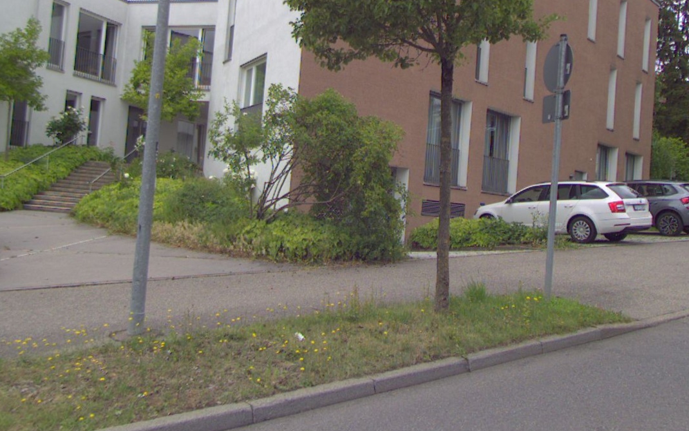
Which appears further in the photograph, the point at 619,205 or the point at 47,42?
the point at 47,42

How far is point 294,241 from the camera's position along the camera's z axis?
10.4 metres

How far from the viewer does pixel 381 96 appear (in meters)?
16.6

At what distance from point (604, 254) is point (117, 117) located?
21101mm

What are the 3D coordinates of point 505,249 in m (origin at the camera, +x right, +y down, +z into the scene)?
(3.17, 0.62, 12.77)

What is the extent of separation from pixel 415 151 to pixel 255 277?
9.92 meters

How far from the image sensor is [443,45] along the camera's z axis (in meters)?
5.90

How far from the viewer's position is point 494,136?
22.0 meters

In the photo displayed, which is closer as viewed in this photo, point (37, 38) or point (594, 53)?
point (37, 38)

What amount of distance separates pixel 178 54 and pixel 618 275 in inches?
620

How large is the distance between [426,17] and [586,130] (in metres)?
22.5

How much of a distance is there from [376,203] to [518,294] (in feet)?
11.4

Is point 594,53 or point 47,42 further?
point 594,53

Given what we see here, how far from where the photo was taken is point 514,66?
21549mm

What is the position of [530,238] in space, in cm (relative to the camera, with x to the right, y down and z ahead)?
(405, 46, 1407)

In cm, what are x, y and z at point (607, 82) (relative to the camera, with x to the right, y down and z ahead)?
(1148, -561, 2787)

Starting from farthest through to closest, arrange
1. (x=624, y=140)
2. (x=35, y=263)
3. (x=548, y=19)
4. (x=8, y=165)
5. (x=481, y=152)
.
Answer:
(x=624, y=140) > (x=481, y=152) > (x=8, y=165) > (x=35, y=263) > (x=548, y=19)

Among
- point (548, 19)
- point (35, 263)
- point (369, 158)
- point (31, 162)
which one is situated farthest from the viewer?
point (31, 162)

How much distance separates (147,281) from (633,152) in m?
28.0

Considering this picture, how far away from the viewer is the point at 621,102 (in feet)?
94.2

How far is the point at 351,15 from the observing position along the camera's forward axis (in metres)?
5.63

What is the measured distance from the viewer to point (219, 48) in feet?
65.4

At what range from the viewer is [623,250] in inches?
516
